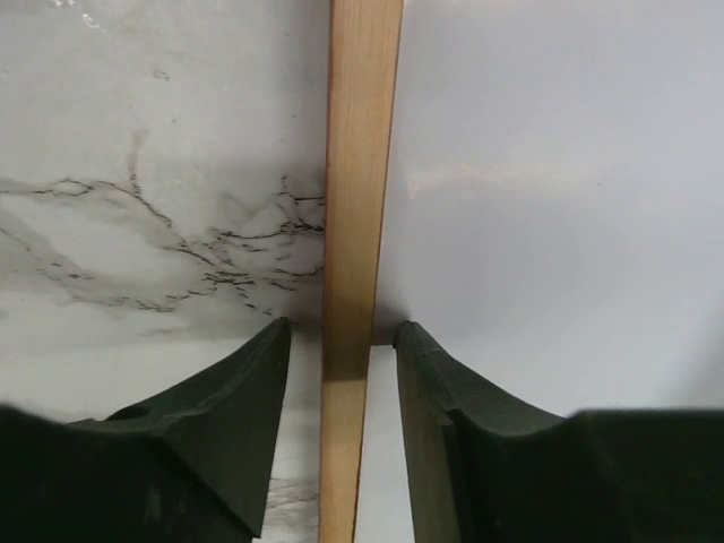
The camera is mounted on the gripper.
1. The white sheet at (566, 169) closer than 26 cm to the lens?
yes
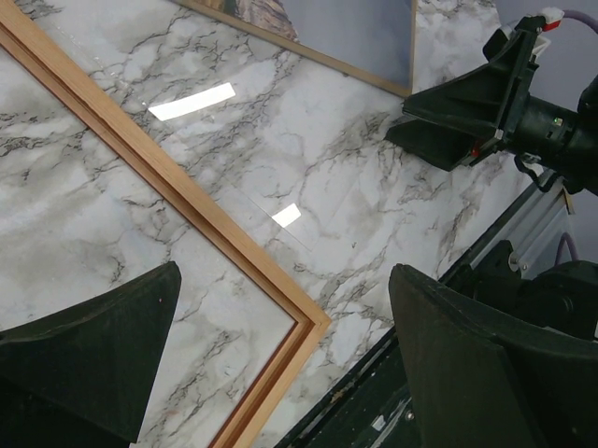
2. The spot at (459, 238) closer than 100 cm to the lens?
yes
